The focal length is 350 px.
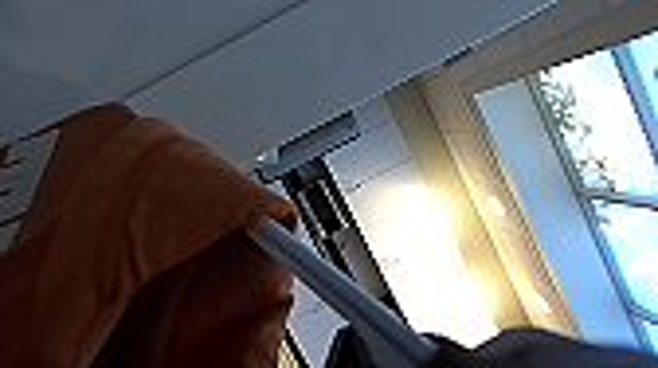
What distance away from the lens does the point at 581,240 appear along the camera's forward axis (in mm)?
3585

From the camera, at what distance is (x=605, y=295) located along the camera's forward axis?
3.732 metres

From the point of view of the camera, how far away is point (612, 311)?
3770mm

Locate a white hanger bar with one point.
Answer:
(330, 287)

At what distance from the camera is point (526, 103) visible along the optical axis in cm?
321.2
